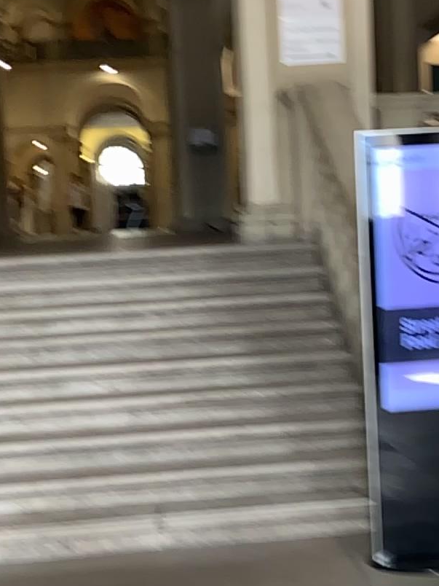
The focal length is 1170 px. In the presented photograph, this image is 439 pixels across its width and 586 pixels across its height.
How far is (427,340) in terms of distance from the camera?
4919 millimetres

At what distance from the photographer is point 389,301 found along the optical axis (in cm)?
492

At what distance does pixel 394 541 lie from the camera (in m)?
4.83

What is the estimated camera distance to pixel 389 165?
16.1ft
